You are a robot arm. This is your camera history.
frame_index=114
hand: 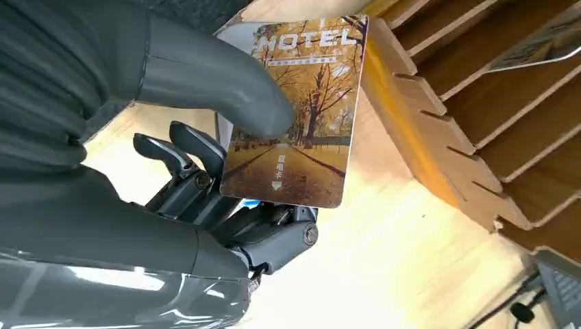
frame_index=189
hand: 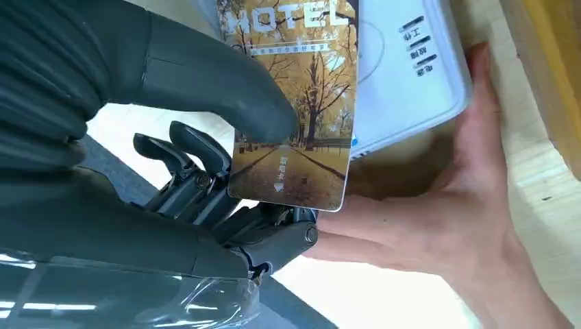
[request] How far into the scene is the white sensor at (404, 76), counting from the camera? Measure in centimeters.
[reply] About 12.8 centimetres
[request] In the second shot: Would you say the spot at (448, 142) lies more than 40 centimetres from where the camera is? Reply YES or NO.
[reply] NO
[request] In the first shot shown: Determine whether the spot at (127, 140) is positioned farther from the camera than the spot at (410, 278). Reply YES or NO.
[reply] NO
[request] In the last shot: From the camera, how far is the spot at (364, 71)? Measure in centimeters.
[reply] About 13.0 centimetres
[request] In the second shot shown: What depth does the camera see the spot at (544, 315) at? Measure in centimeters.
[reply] About 16.3 centimetres
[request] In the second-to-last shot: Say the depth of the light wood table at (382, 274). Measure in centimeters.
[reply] About 30.6 centimetres
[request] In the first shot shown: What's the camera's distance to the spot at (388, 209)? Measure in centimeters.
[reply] About 28.3 centimetres
